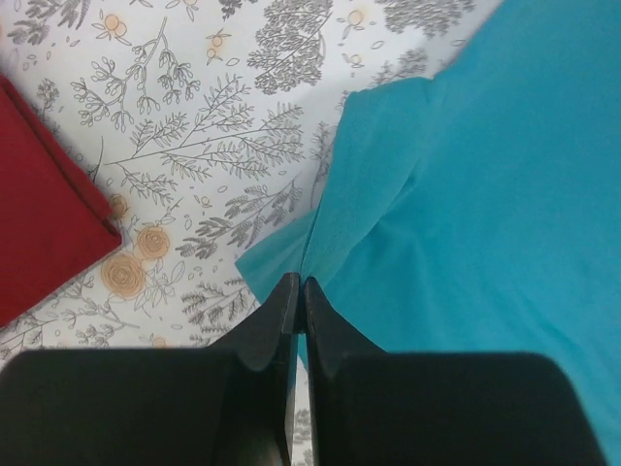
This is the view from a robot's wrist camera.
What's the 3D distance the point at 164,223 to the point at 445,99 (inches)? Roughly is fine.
9 inches
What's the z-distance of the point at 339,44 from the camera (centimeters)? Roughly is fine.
25 centimeters
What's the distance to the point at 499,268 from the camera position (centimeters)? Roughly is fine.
26 centimeters
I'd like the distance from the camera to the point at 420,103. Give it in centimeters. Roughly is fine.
23 centimeters
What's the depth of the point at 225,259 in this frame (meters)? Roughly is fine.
0.30 meters
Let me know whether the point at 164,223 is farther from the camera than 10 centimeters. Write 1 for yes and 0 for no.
1
